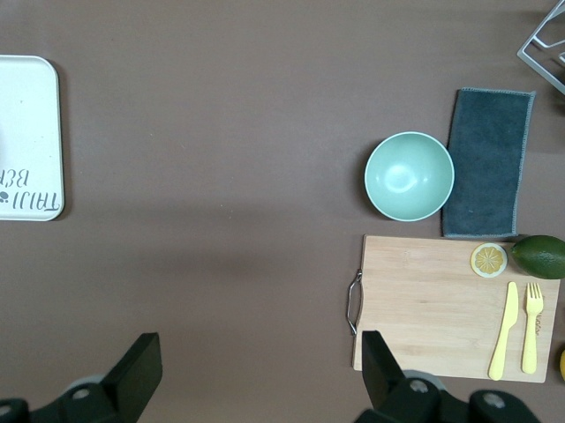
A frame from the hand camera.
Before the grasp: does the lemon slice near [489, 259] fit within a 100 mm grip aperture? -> yes
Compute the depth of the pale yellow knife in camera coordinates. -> 566 mm
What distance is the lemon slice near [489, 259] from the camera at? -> 555 mm
